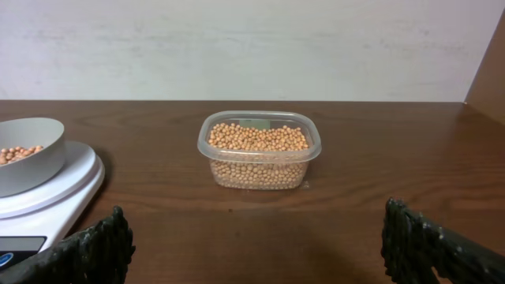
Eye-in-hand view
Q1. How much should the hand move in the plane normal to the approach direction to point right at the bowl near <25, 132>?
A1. 305 millimetres to the left, 62 millimetres down

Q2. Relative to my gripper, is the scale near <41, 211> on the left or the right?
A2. left

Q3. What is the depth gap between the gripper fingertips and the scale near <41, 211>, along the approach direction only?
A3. around 153 millimetres

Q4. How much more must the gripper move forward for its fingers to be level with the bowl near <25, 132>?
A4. around 242 millimetres

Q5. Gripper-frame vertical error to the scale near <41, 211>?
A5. 120 millimetres down

